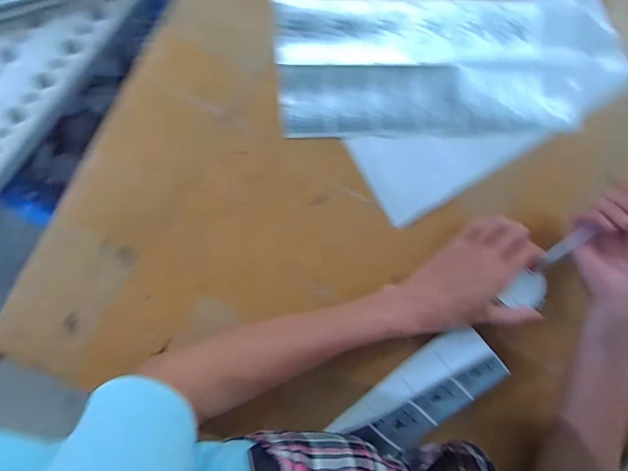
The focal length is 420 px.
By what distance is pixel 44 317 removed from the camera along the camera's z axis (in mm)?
385

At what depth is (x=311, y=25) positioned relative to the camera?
1.300 ft

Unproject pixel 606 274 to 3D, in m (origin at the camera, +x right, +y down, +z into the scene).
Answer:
(0.254, 0.033, 0.341)

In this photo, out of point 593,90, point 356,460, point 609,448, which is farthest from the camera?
point 593,90

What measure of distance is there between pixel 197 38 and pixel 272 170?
0.127 meters

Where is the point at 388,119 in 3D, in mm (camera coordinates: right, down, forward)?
(72, -108, 402)

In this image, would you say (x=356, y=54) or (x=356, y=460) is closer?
(x=356, y=460)

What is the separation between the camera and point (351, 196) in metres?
0.411

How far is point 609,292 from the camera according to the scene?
335mm

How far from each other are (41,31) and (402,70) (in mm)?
629

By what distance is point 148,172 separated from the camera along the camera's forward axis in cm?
39.0

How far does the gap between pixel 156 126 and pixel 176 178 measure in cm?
4.5

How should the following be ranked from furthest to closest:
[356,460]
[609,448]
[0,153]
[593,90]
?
[0,153] → [593,90] → [609,448] → [356,460]

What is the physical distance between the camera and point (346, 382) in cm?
40.1

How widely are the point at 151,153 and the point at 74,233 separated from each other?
3.81 inches

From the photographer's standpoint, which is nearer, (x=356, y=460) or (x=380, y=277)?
(x=356, y=460)

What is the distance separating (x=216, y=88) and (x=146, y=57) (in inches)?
2.59

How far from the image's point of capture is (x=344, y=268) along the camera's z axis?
0.409 m

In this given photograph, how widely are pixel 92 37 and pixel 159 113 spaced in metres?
0.471

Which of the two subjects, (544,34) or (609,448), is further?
(544,34)

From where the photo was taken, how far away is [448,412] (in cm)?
37.7

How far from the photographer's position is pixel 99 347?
0.382 meters

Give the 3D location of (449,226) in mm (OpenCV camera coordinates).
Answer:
(134, -9, 402)
